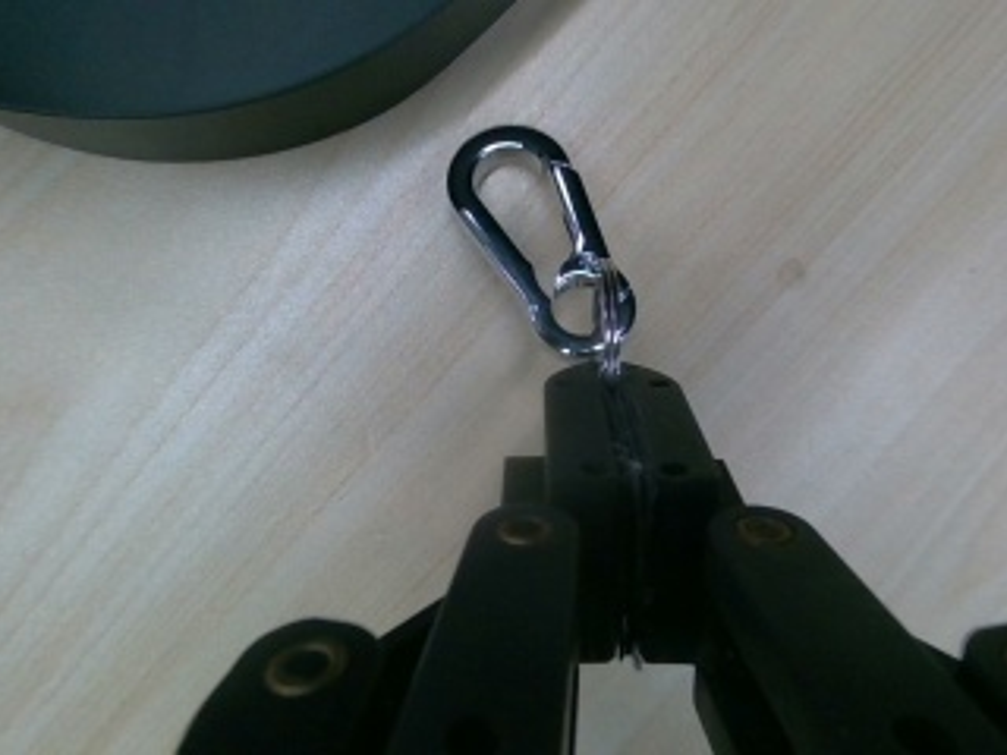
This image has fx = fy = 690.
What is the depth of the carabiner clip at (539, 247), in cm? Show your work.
Actual size ≈ 2.1 cm
Edge pixels: (501, 272), (593, 212)
Size in the image = √((593 − 501)² + (272 − 212)²) = 110 px
Depth = focal length × actual size ÷ size in the image = 690 × 2.1 ÷ 110 = 13.2 cm
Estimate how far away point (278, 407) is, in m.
0.132
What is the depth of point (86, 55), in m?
0.120
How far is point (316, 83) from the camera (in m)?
0.101
